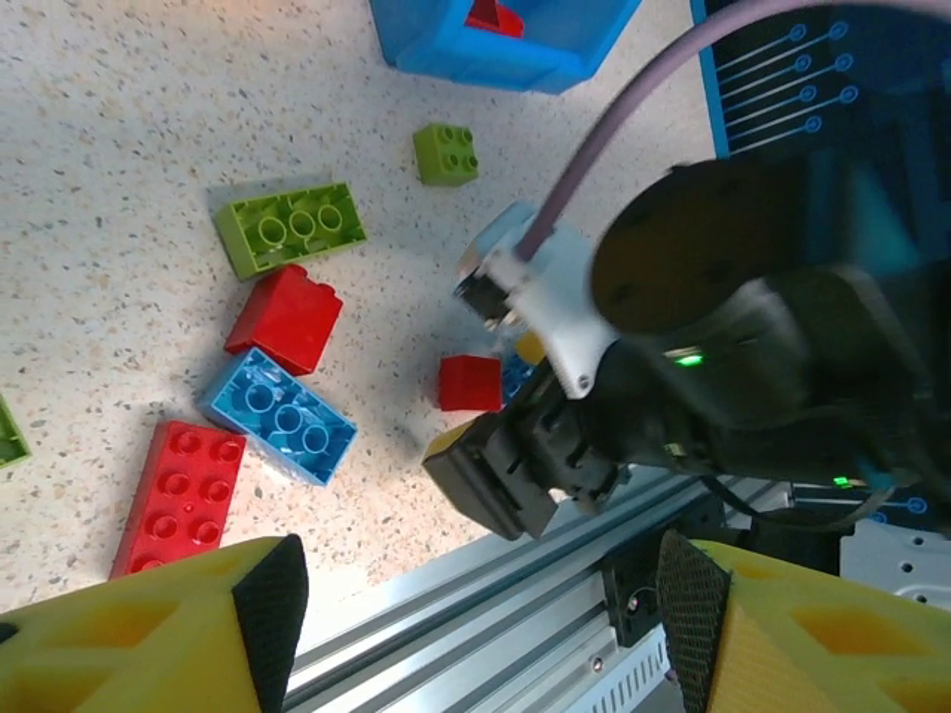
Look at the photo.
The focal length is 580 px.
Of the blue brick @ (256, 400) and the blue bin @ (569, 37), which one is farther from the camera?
blue bin
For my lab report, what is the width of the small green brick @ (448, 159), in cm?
3.5
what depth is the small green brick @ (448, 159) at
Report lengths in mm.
341
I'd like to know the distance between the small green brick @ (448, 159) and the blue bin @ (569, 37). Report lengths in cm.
14.1
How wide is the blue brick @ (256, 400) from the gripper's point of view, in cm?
3.0
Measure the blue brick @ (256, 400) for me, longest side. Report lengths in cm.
6.6
